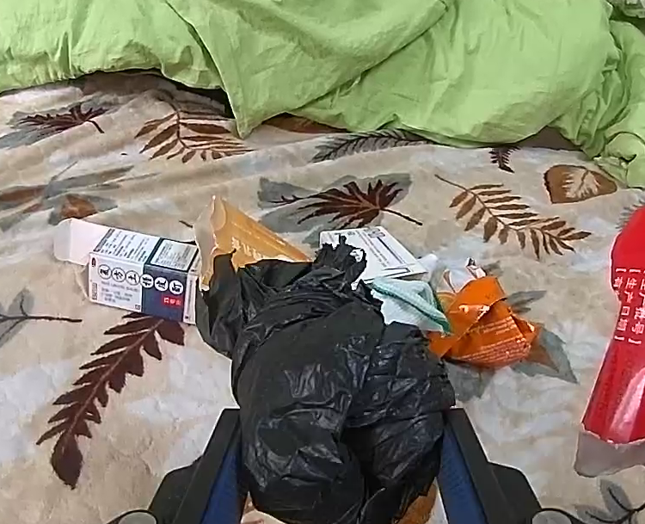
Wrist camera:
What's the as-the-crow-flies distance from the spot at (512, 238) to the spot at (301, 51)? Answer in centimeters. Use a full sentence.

The Euclidean distance from the spot at (512, 238) to the spot at (301, 51) measures 32.1 cm.

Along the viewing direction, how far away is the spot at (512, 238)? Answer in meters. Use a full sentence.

The range from the camera to the spot at (512, 238) is 0.476 m.

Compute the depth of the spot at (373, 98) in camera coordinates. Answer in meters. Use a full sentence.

In this image, the depth of the spot at (373, 98) is roughly 0.658 m.

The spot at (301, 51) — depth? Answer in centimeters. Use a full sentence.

The camera is separated from the spot at (301, 51) by 58.3 cm.

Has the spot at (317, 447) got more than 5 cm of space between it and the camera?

yes

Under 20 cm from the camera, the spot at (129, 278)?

no

